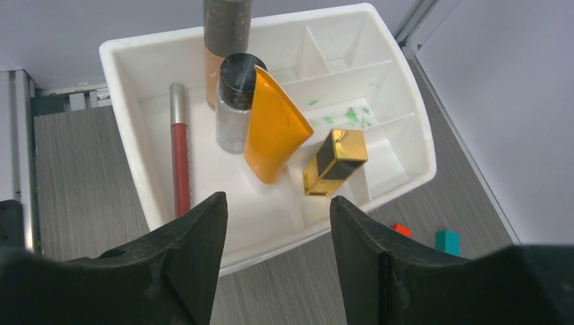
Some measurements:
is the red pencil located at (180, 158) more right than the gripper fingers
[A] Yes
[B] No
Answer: [B] No
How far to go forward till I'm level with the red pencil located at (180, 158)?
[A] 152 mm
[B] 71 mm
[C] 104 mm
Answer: [B] 71 mm
